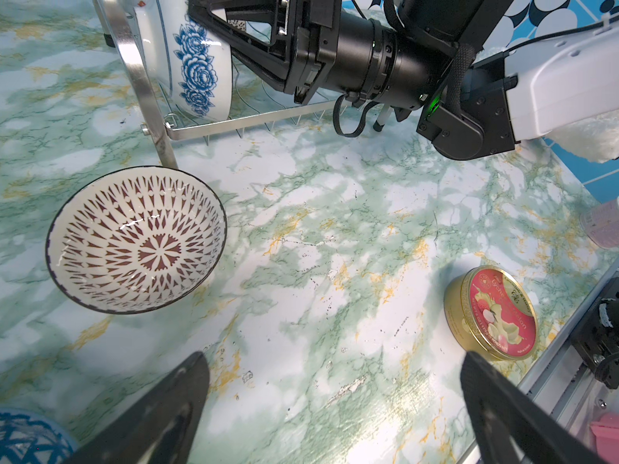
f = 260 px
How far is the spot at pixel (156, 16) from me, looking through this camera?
about 191 millimeters
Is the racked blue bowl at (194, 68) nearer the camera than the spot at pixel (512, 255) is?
yes
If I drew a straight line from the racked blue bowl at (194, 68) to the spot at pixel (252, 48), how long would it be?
about 49 millimeters
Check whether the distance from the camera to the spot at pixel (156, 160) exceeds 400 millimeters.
no
